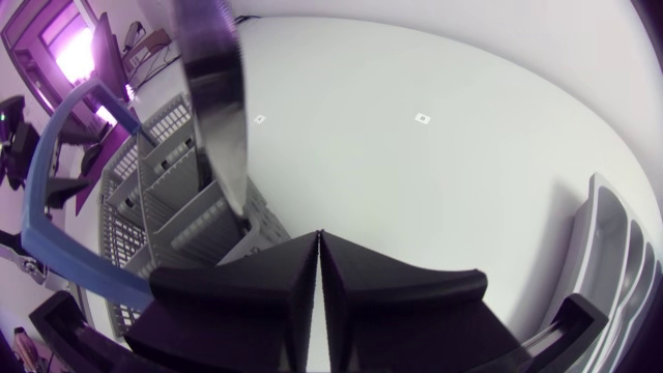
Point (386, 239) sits 20.9 centimetres from the camera.
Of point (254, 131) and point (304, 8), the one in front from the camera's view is point (254, 131).
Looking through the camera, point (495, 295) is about 15.0 centimetres away.
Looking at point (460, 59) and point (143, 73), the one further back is point (143, 73).
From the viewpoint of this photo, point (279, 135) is 31.6 centimetres away.
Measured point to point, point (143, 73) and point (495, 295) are 139.1 centimetres apart.
